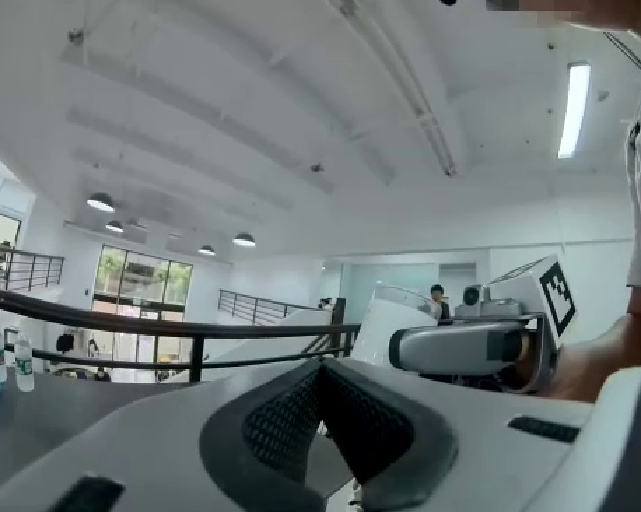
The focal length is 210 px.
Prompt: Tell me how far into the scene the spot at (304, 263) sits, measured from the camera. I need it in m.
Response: The depth is 5.564 meters.

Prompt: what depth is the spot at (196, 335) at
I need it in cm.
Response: I'd say 104.7 centimeters.

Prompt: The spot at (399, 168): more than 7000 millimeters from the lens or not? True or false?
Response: false

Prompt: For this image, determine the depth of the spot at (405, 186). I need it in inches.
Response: Somewhere near 153.3 inches.

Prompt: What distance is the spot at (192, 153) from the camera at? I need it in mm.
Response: About 3980 millimeters.

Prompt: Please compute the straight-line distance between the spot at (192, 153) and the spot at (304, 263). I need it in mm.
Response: 3801 millimeters

